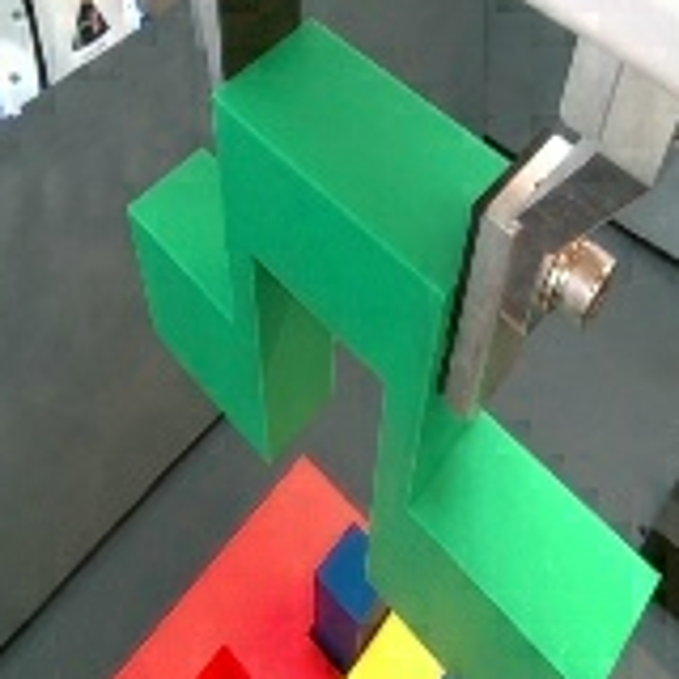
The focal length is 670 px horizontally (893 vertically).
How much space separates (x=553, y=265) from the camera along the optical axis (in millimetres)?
117

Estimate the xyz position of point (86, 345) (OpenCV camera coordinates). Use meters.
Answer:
(-0.170, 0.003, 0.441)

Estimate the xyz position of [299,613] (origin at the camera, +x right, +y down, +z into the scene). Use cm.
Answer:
(-2.3, 11.6, 36.8)

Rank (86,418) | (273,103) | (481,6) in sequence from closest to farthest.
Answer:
(273,103) → (86,418) → (481,6)

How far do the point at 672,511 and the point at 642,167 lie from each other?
42.1 cm

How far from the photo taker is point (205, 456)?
19.12 inches

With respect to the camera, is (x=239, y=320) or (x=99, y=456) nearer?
(x=239, y=320)

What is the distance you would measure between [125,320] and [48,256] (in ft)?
0.192

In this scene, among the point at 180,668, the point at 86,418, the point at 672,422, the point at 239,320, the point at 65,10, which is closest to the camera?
the point at 239,320

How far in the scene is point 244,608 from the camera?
369 mm

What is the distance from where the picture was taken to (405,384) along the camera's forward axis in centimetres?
14.9

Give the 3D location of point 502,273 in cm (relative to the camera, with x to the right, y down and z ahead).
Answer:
(2.8, -0.8, 11.8)

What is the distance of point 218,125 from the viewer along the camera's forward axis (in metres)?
0.160

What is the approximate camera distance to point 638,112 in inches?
3.74

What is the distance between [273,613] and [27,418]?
188mm

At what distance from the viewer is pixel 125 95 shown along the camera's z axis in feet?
1.514

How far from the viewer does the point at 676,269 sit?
590mm

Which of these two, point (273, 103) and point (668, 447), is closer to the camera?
point (273, 103)

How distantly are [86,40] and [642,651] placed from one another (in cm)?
54.8

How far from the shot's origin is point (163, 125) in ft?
1.566

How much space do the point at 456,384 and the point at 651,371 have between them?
1.472 ft

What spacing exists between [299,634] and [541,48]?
475mm
